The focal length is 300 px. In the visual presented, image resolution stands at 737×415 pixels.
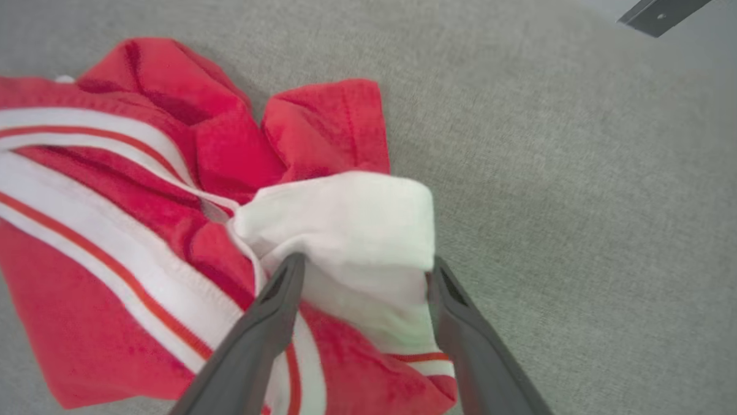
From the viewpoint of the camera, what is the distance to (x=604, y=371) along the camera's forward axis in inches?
5.16

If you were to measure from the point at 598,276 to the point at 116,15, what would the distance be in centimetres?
30.6

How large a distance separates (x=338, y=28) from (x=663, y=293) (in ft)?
0.695

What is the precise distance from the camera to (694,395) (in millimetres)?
129

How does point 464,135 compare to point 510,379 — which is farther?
point 464,135

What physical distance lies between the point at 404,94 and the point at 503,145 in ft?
0.184

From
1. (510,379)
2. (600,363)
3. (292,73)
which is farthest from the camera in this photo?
(292,73)

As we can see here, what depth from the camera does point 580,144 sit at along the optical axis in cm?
15.2

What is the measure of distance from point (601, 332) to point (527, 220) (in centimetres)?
6.1

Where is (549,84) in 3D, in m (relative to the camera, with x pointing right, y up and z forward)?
(0.093, 0.063, 0.161)

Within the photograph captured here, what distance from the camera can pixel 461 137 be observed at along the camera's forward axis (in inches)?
6.06

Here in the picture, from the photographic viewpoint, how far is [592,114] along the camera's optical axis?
0.514 feet

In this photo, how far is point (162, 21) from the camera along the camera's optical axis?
0.601ft

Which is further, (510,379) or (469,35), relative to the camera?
(469,35)

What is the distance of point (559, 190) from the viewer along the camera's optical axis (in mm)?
146

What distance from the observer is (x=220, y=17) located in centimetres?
18.2

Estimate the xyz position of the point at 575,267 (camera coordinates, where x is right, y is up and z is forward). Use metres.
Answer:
(0.095, -0.028, 0.138)

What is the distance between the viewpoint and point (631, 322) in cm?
13.4

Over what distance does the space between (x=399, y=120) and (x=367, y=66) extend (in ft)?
0.122

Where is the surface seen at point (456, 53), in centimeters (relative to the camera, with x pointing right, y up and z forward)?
(4.7, 8.2, 16.9)

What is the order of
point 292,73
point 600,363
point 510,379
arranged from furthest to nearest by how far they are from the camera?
point 292,73 → point 600,363 → point 510,379
